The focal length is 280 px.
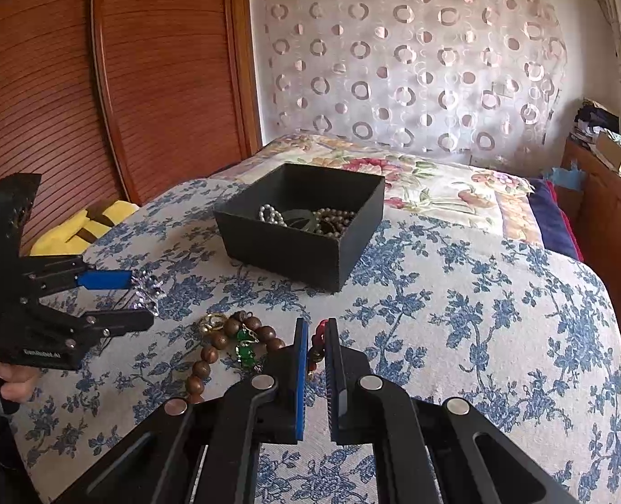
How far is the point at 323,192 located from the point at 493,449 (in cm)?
30.1

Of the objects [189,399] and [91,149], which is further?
[91,149]

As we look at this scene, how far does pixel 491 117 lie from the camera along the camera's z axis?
147.9cm

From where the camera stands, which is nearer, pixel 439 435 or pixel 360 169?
pixel 439 435

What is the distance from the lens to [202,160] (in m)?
1.147

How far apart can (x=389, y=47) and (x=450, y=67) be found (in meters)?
0.444

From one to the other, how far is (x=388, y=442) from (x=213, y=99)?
1353 mm

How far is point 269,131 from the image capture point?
229.1 centimetres

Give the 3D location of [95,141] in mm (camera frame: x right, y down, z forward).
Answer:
(-709, -369, 662)

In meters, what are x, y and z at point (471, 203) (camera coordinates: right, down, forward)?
(0.593, -0.181, 0.898)

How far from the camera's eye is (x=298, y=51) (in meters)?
1.763

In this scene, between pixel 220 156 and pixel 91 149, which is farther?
pixel 220 156

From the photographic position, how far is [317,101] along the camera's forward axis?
1.979m

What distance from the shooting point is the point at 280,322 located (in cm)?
21.4

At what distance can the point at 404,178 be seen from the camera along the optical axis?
3.561 feet

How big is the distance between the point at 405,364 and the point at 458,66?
203.2 centimetres

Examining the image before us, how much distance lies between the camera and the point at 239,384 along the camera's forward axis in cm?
7.6
